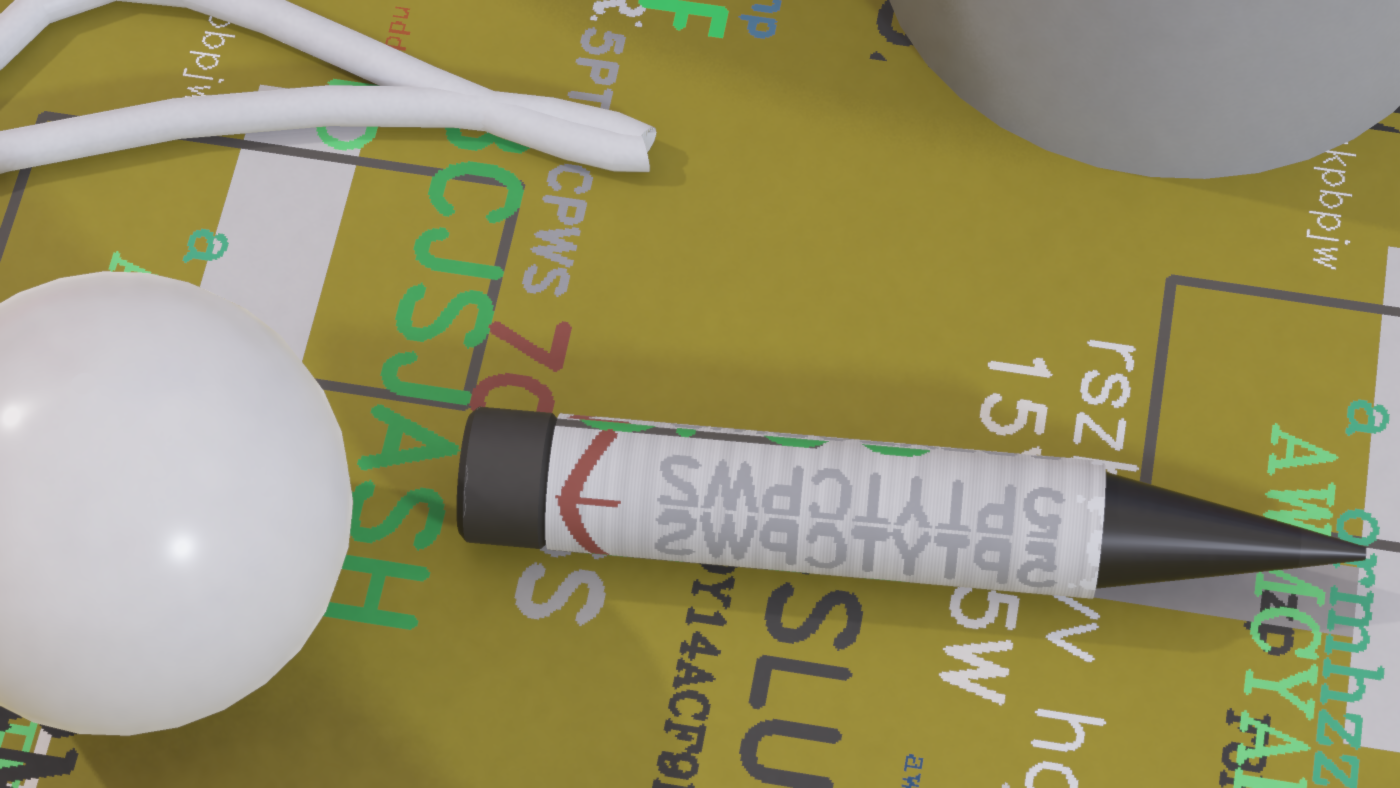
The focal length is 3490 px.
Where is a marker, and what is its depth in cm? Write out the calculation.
Pixel: (851, 508)
Endpoints: (458, 472), (1366, 553)
Apparent size = √((1366 - 458)² + (553 - 472)²) = 912 px
Physical size ≈ 11.6 cm
Depth = focal length × physical size / apparent size = 3490 × 11.6 / 912 = 44.4 cm
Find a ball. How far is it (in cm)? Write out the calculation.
Pixel: (157, 503)
Endpoints: (176, 280), (176, 726)
Apparent size = 726 - 280 = 446 px
Physical size ≈ 5.4 cm
Depth = focal length × physical size / apparent size = 3490 × 5.4 / 446 = 42.3 cm
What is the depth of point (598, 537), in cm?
44.6
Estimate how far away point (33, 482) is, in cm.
40.1
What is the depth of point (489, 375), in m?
0.47
